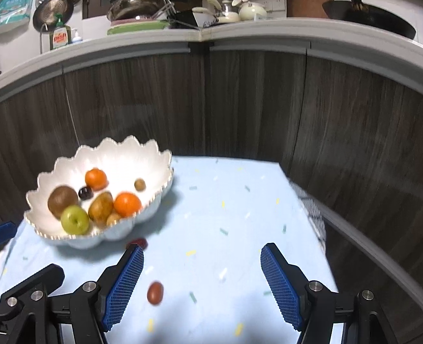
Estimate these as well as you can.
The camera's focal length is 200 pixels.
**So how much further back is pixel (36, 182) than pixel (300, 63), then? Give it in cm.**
9.9

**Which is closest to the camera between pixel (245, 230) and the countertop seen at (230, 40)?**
pixel (245, 230)

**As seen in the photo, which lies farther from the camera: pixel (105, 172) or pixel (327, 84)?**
pixel (105, 172)

